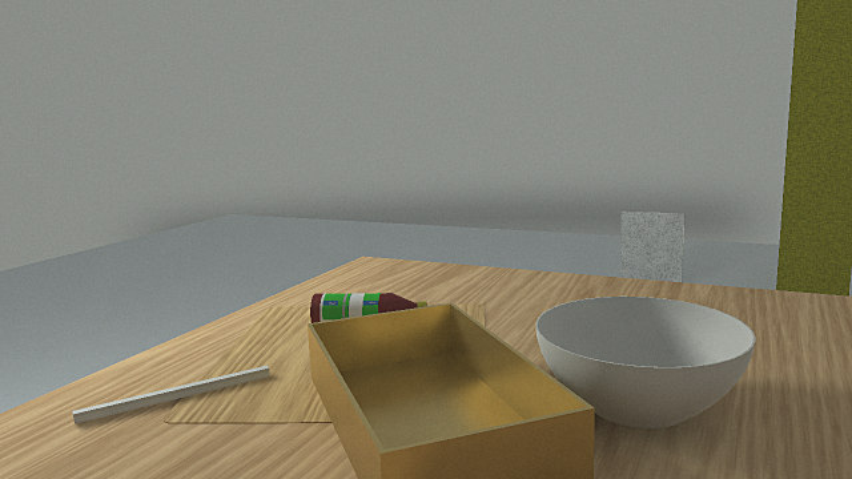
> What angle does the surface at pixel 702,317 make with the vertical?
11°
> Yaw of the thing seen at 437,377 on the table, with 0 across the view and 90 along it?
71°
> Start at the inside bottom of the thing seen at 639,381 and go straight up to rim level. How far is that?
9 centimeters
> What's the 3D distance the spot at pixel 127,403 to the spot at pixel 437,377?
37 centimeters
